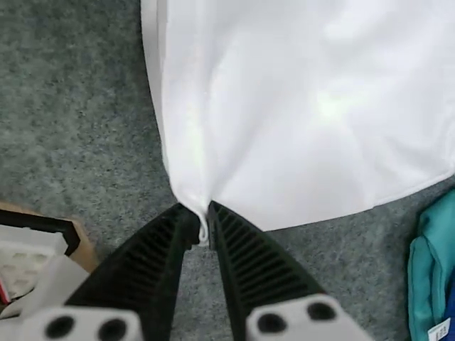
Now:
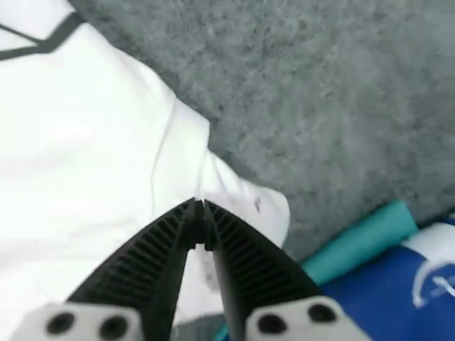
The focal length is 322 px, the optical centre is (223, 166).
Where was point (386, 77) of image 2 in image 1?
out of view
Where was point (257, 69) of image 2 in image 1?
out of view
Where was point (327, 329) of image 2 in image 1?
on the gripper
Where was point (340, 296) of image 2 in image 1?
out of view
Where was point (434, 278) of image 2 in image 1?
out of view
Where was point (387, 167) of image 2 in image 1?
out of view
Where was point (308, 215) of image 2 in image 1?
out of view
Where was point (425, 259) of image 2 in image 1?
out of view
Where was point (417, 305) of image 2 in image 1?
out of view
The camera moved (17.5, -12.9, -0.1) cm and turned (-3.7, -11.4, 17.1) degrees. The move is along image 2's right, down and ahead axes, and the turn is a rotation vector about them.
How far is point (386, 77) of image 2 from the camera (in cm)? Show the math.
Match in image 1: out of view, so can't triangulate
Depth by eye ≈ 13.4 cm
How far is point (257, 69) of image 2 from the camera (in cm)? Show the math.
Match in image 1: out of view, so can't triangulate
Depth by eye ≈ 12.9 cm
